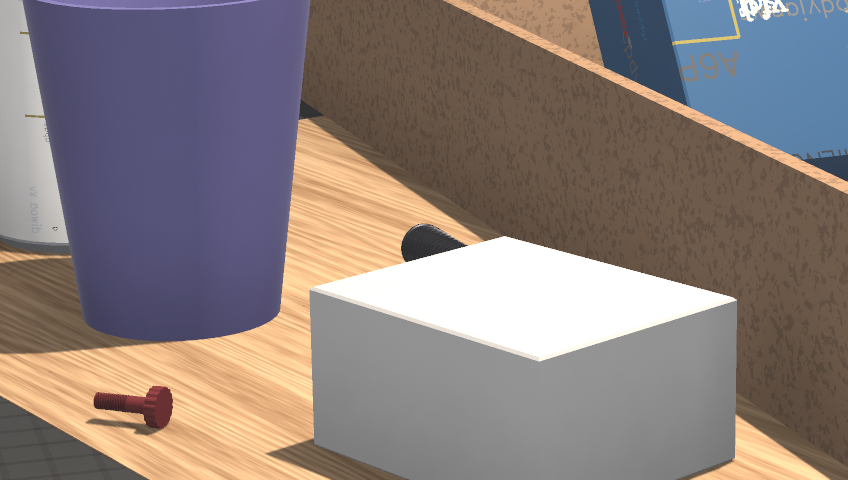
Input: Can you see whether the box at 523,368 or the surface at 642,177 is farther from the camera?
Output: surface at 642,177
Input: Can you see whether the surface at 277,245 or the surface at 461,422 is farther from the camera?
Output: surface at 277,245
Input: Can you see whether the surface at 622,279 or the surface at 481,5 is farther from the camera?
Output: surface at 481,5
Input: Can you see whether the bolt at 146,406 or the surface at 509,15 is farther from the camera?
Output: surface at 509,15
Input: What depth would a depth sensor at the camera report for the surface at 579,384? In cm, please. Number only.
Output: 67.6
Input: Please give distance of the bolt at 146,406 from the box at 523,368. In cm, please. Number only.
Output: 13.3
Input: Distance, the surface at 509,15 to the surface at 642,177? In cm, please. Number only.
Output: 38.9
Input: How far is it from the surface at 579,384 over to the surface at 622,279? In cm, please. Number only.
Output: 6.1
